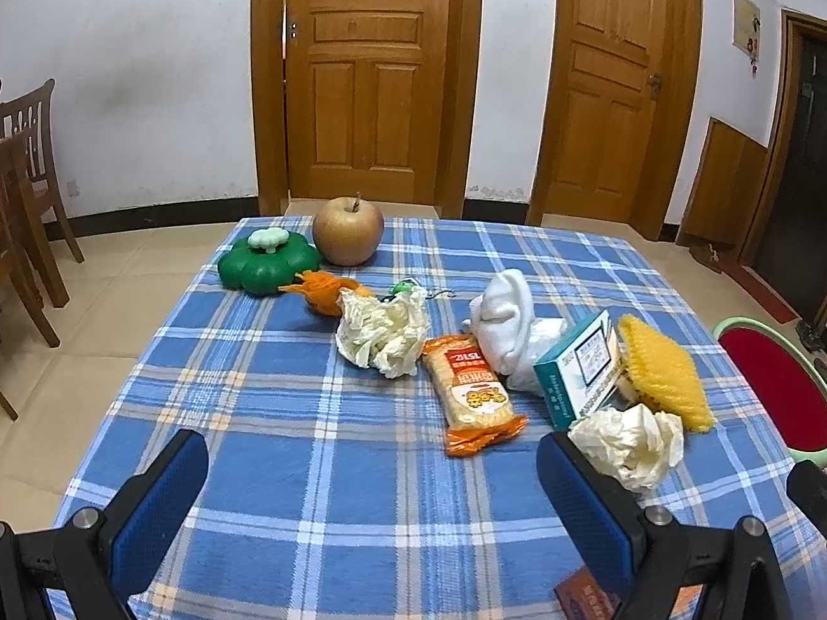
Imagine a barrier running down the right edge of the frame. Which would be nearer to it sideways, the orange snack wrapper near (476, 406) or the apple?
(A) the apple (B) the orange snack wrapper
B
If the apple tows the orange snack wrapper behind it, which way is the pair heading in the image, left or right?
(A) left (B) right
A
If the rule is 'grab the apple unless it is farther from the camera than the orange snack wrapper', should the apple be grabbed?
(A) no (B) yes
A
